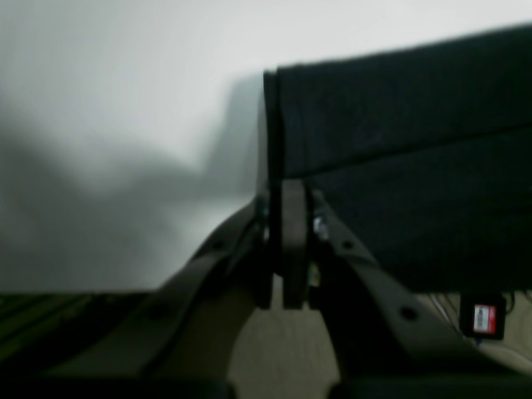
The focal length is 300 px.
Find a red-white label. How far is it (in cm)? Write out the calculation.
Pixel: (484, 312)
Opposite edges: (484, 332), (485, 305)
Size in pixels = √((485 − 484)² + (332 − 305)²) = 27 px
Real size ≈ 7.9 cm
Distance from the camera = focal length × real size ÷ size in pixels = 300 × 7.9 ÷ 27 = 87.8 cm
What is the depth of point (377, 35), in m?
0.189
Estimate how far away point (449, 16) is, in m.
0.179
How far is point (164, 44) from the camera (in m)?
0.223
